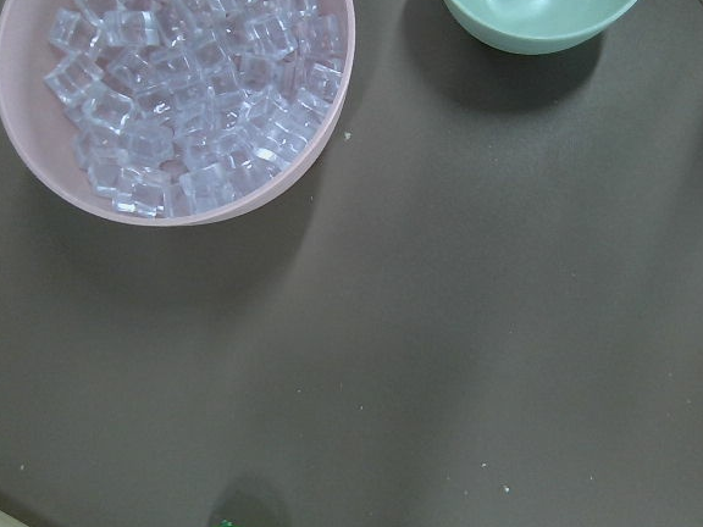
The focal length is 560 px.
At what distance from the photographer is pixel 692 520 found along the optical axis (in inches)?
12.97

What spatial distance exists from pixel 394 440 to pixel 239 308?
132 mm

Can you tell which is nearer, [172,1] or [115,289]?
[172,1]

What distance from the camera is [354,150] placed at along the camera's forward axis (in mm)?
381

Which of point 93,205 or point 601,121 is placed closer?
point 93,205

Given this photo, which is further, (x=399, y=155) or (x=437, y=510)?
(x=399, y=155)

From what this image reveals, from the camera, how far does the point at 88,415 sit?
376 millimetres

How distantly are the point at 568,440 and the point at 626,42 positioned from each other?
26.3 cm

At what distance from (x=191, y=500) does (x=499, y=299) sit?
0.771 ft

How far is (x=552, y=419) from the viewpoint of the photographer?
34.5cm

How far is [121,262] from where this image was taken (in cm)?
38.8

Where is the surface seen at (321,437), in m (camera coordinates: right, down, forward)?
(-0.019, 0.110, 0.359)

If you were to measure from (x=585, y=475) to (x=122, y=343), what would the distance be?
30.7cm

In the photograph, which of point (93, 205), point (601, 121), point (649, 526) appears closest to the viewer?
point (93, 205)

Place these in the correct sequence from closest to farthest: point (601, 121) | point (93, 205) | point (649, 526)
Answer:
1. point (93, 205)
2. point (649, 526)
3. point (601, 121)

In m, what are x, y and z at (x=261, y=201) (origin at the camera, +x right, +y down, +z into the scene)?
(-0.050, -0.035, 0.317)

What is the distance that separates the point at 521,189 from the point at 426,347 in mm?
120

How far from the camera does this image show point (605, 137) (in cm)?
36.5

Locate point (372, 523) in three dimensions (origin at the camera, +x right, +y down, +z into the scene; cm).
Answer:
(1.3, 16.1, 34.8)

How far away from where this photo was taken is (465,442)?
34.9 centimetres

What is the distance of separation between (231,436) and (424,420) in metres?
0.12

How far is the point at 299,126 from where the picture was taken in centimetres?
31.8

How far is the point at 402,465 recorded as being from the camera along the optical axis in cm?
35.1
